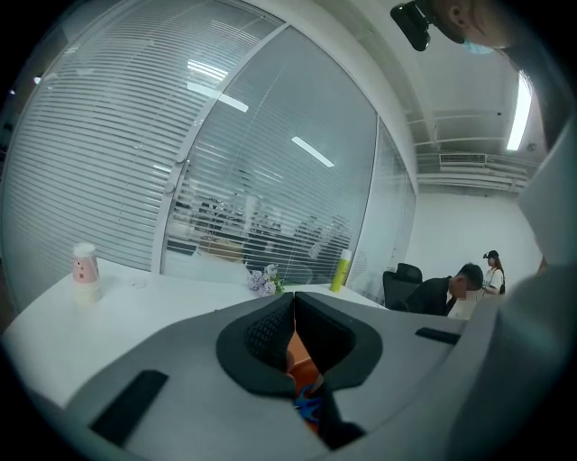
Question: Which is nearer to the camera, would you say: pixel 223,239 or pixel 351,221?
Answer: Pixel 223,239

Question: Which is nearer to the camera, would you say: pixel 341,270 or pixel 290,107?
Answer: Pixel 290,107

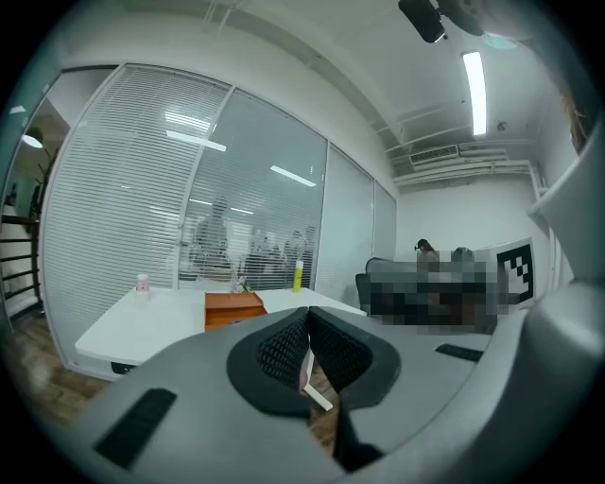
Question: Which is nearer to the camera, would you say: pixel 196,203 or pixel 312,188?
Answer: Pixel 196,203

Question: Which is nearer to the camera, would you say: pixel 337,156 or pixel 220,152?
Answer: Pixel 220,152

